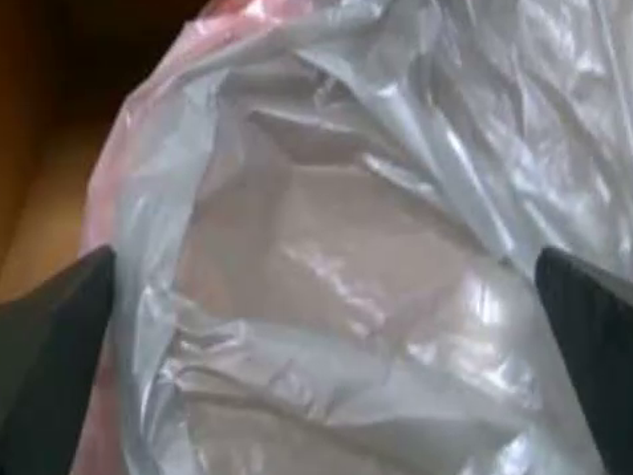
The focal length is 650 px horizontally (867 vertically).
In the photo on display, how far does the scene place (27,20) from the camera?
0.537 m

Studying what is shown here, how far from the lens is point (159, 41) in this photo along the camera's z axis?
0.648 metres

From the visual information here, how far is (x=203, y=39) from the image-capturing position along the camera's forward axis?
156 millimetres

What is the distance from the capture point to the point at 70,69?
2.048ft

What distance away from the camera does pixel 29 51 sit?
54.3cm

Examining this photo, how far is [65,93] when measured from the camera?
602 millimetres

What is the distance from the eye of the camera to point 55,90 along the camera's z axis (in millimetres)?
593

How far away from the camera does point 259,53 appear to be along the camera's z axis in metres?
0.155

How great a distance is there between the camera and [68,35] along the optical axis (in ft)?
2.108
